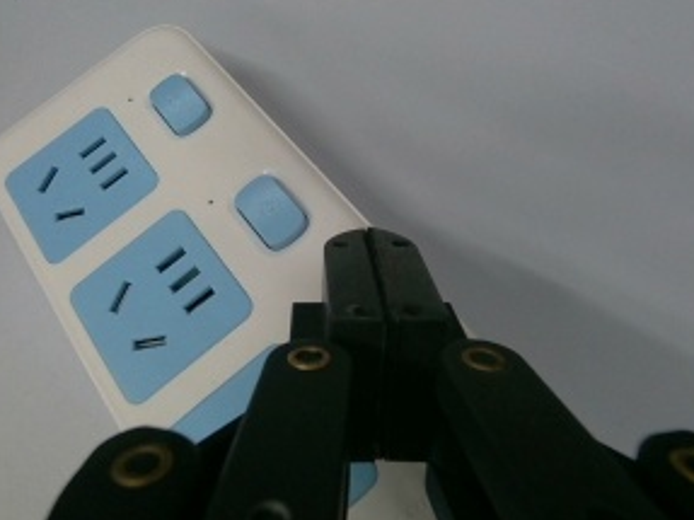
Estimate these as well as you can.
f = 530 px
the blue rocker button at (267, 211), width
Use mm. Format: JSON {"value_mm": 12}
